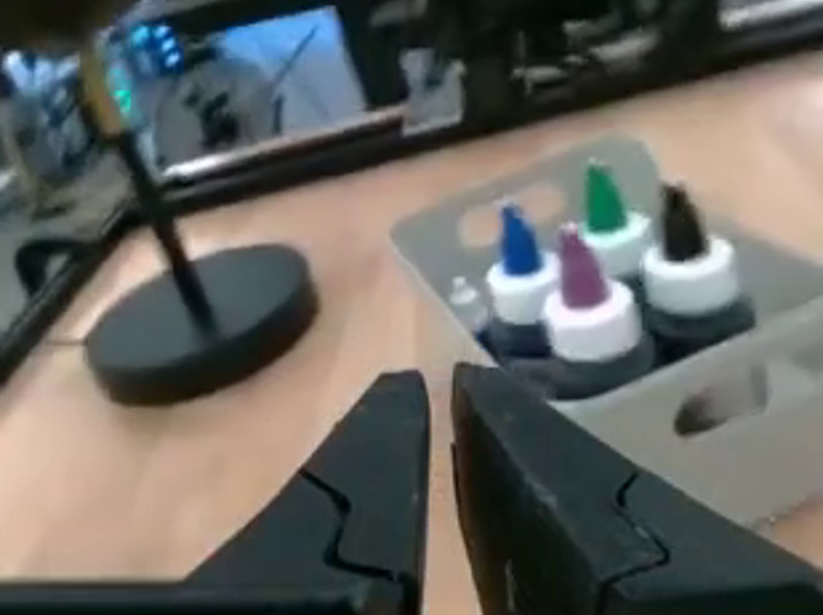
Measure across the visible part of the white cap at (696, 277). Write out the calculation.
Physical span: about 2.8 cm
Edge pixels: (644, 285), (736, 272)
Span in the image = sqrt((736 - 644)^2 + (285 - 272)^2) = 93 px
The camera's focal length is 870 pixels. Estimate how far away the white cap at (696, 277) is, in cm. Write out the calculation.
Distance = focal length * physical span / span in the image = 870 * 2.8 / 93 = 26.2 cm
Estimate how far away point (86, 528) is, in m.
0.418
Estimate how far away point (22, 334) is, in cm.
63.6
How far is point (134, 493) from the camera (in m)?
0.431
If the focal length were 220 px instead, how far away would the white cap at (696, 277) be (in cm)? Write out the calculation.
Distance = focal length * physical span / span in the image = 220 * 2.8 / 93 = 6.6 cm
